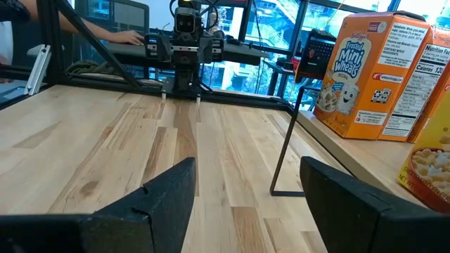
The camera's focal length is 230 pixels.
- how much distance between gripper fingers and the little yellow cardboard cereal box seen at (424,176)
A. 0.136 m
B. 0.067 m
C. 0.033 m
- A
